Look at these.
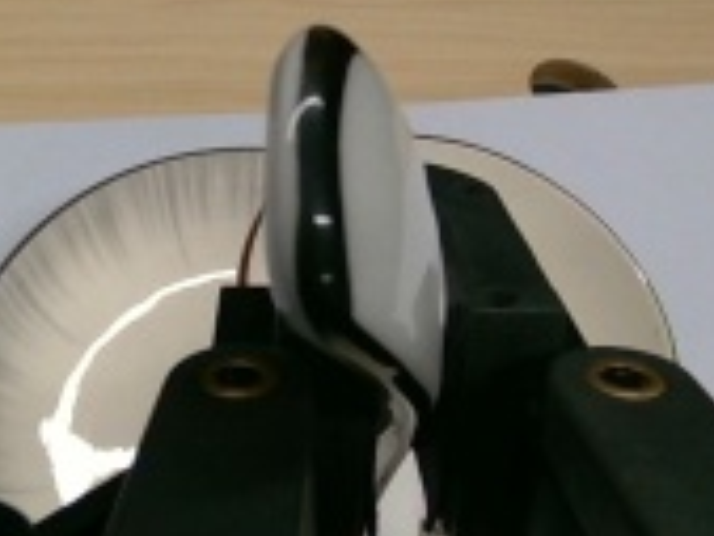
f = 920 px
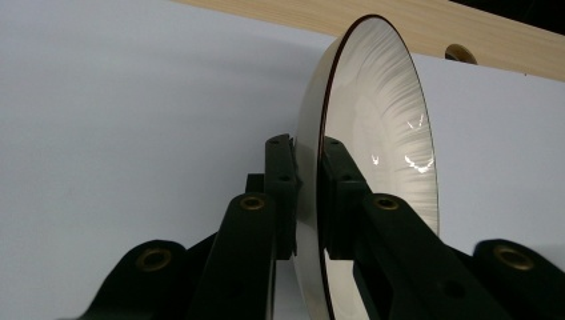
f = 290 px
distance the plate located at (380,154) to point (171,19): 17.2 centimeters
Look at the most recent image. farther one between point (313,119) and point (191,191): point (191,191)
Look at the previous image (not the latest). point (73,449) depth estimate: 25.1 centimeters
